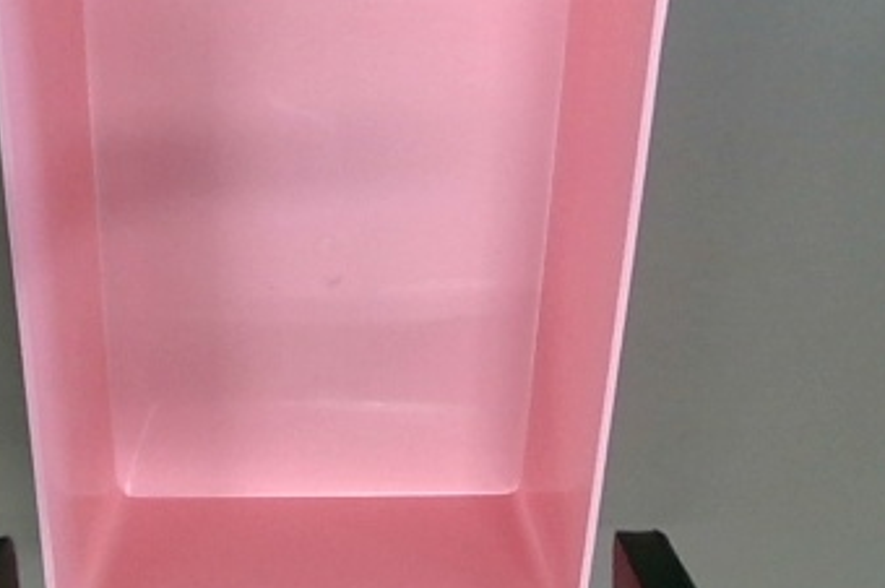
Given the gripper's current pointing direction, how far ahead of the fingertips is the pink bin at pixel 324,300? approx. 34.0 centimeters
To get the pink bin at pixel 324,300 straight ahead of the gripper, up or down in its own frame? down
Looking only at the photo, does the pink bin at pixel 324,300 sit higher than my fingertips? yes
